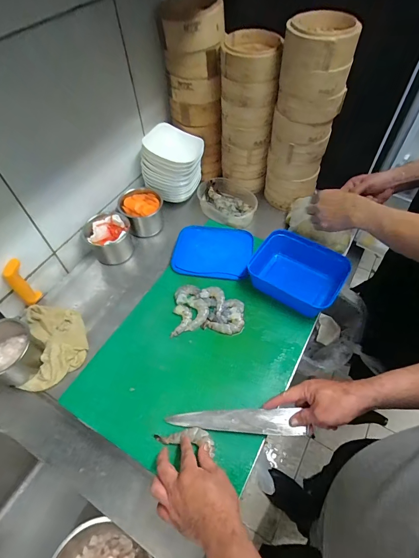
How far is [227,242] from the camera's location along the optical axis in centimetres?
83.7

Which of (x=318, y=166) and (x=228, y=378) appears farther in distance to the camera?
(x=318, y=166)

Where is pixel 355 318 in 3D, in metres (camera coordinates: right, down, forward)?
(0.526, 0.141, 1.112)

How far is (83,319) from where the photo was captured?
2.414ft

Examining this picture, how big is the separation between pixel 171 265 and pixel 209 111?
17.34 inches

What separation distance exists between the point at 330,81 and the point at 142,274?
0.629m

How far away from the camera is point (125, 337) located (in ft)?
2.290

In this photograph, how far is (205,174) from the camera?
102.6 centimetres

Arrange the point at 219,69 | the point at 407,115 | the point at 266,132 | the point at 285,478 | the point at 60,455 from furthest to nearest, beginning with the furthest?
the point at 407,115 > the point at 285,478 > the point at 266,132 > the point at 219,69 > the point at 60,455

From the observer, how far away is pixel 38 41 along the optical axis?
2.368 ft

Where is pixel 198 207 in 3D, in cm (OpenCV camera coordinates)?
(-3.6, -22.9, 99.0)

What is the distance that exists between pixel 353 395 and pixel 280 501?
3.511 feet

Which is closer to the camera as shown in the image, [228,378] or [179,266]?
[228,378]

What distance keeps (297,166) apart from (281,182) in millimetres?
66

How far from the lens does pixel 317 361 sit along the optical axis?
990 mm

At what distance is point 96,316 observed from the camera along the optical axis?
0.744 metres

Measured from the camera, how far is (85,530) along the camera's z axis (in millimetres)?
754

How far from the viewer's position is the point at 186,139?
882 millimetres

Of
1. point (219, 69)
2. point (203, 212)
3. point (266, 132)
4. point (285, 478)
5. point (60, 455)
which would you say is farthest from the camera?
point (285, 478)

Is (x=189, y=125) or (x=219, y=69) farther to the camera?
(x=189, y=125)

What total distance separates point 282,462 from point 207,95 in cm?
145.6

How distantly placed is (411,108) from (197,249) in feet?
4.694

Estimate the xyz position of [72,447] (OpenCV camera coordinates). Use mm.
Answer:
(-271, 332, 609)
